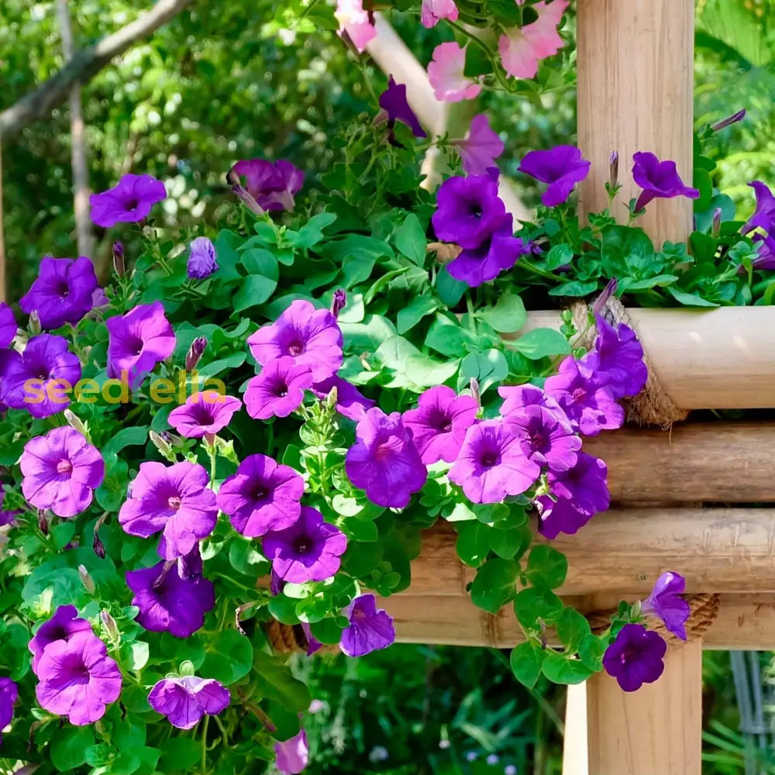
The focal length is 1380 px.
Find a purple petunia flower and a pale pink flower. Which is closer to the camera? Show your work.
Purple petunia flower: pixel (385, 460), depth ~ 86.6 cm
Pale pink flower: pixel (450, 74), depth ~ 122.5 cm
Compare the depths: 86.6 < 122.5
Closer: purple petunia flower
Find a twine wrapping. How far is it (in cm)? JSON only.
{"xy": [652, 390], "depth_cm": 96.6}
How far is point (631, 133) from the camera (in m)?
1.03
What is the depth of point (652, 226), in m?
1.04
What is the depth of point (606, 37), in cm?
103.2
